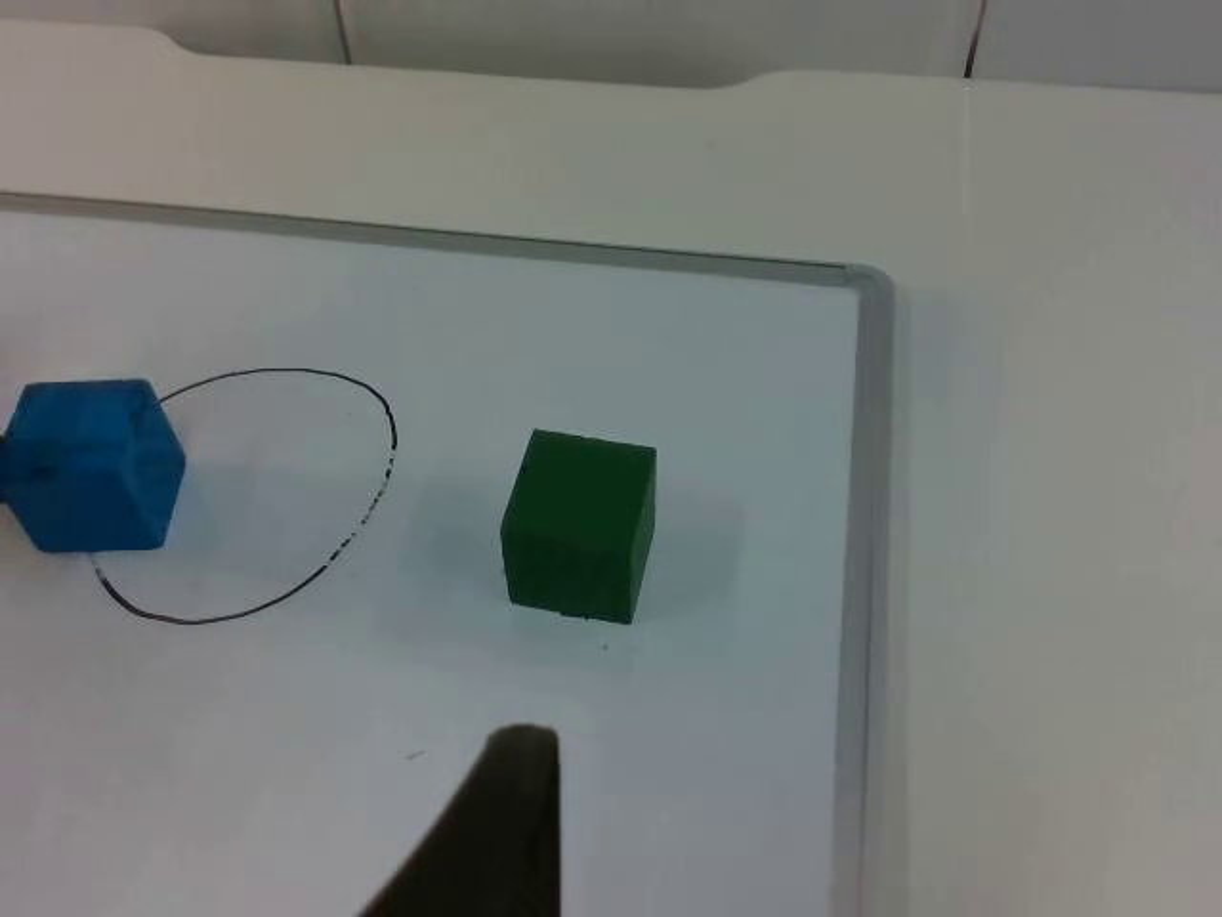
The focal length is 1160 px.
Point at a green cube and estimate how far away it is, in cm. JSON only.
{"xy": [577, 526], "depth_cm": 40.4}
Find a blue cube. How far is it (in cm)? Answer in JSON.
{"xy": [94, 465], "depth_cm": 42.9}
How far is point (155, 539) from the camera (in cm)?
46.1
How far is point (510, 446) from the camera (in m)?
0.501
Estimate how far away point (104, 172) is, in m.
0.650
